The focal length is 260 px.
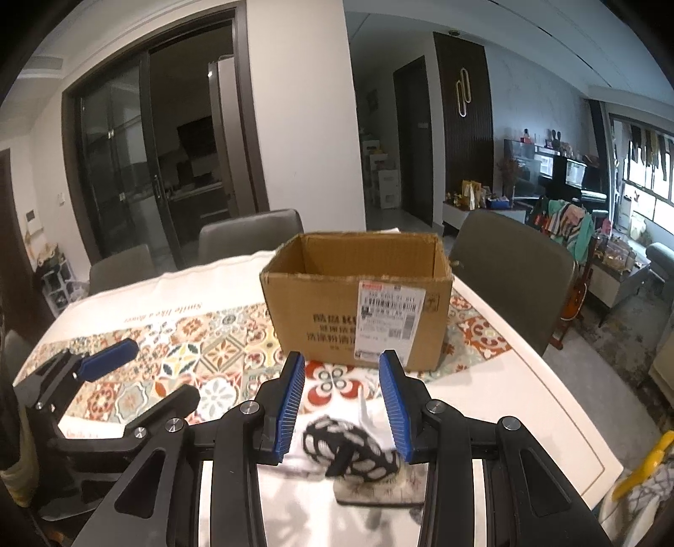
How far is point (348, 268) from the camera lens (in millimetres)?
425

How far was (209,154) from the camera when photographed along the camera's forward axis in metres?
2.92

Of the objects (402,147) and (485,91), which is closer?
(485,91)

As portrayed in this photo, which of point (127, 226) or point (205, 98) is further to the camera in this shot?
point (205, 98)

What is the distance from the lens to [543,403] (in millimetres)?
243

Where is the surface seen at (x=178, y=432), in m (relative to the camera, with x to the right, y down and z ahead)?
(-0.051, 0.045, 0.061)

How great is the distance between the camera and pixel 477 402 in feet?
0.90

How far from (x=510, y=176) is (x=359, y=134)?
7.892 ft

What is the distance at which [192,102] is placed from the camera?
232.0 centimetres

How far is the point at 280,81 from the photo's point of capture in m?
1.06

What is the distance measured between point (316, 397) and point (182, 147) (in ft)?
12.75

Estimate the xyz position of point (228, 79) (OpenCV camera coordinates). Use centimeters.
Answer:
(-68.2, -128.7, 108.6)

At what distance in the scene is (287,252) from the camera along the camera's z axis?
0.38m

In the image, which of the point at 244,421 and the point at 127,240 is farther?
the point at 127,240

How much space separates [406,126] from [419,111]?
431 mm

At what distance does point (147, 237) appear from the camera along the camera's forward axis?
1.46 meters

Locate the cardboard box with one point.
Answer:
(358,303)

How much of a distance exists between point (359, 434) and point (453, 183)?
2673mm
